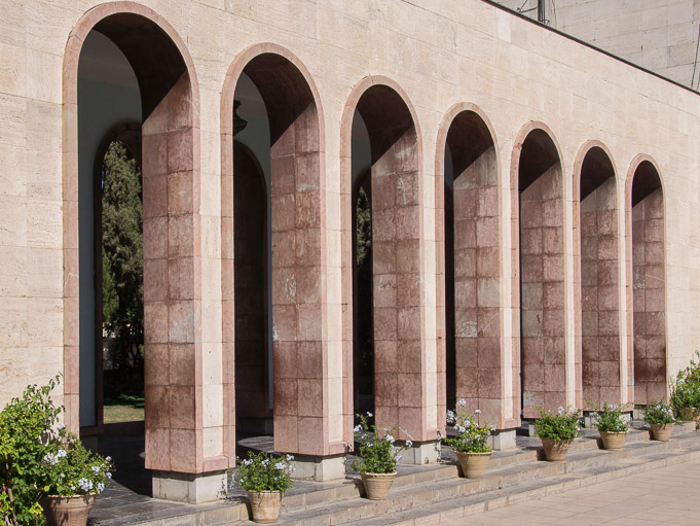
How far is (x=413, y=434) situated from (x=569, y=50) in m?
8.20

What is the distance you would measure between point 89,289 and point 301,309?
511 centimetres

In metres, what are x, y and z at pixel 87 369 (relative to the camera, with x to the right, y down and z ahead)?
(-4.25, 1.72, 16.77)

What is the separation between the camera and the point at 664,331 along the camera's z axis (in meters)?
21.9

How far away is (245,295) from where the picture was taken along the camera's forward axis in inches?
758

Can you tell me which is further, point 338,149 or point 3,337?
point 338,149

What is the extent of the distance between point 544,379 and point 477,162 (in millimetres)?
4260

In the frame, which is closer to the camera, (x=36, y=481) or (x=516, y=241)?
(x=36, y=481)

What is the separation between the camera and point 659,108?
2196cm

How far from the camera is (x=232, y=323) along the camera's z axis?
39.6 ft

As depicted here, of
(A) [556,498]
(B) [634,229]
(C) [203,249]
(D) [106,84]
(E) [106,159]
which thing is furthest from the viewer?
(E) [106,159]

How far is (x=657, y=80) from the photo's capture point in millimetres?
21866

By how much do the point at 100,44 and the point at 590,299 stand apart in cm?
1079

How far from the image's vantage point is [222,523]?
11.3m

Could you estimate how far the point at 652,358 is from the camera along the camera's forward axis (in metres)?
22.0

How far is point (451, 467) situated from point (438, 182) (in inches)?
166

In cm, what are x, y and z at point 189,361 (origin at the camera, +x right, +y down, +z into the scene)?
(-180, 111, 1161)

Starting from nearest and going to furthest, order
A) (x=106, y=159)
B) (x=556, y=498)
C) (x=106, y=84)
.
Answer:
(x=556, y=498)
(x=106, y=84)
(x=106, y=159)

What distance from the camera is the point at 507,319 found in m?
16.8

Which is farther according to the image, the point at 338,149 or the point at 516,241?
the point at 516,241

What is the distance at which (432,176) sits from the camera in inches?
606

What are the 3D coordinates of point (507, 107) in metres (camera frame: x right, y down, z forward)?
(2.62, -2.58, 17.13)

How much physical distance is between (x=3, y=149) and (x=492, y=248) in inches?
351
